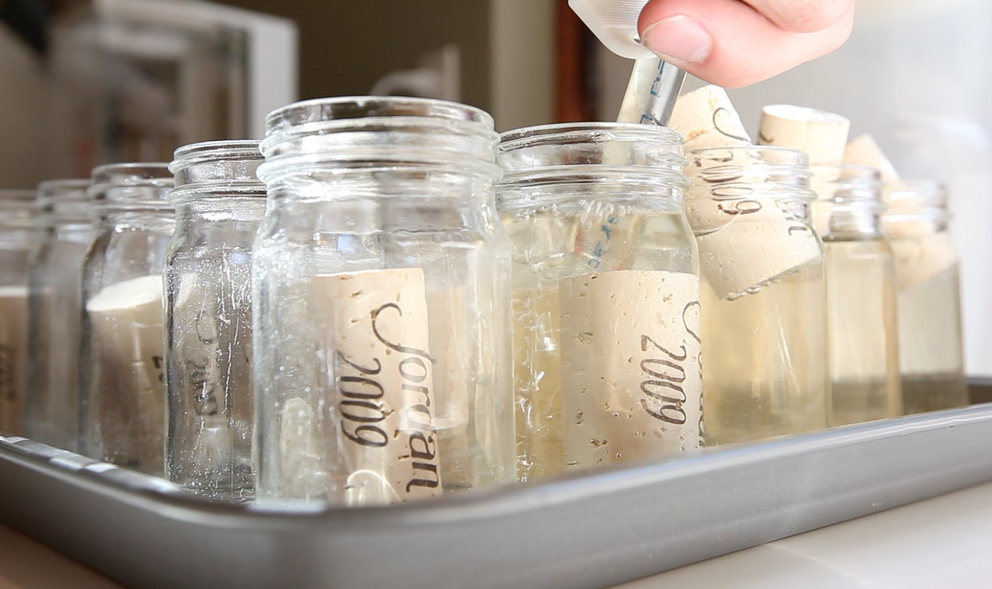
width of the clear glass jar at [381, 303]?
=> 2.0 inches
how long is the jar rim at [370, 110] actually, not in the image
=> 1.8 inches
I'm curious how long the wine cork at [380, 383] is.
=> 1.8 inches
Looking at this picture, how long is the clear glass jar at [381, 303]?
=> 3.3 inches
